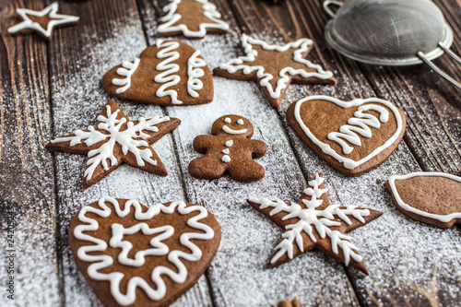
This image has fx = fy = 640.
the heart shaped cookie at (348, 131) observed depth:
38 centimetres
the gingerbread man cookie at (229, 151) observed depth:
36 centimetres
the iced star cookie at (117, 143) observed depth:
37 centimetres
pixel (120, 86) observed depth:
40 centimetres
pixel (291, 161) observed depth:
37 centimetres
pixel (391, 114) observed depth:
39 centimetres
